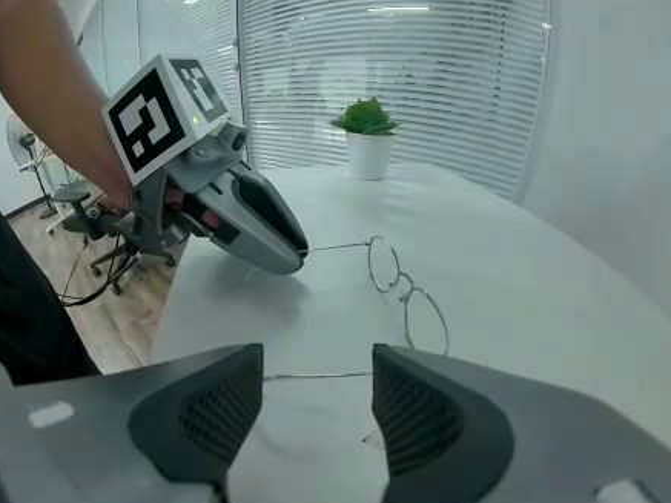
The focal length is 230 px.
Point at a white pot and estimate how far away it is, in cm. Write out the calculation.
Location: (369, 154)
Edge pixels: (349, 155), (389, 158)
Size in the image = √((389 - 349)² + (158 - 155)²) = 40 px
True size ≈ 8.7 cm
Distance from the camera = focal length × true size / size in the image = 230 × 8.7 / 40 = 50.0 cm
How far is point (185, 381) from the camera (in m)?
0.06
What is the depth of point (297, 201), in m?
0.41
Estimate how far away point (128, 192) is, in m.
0.15
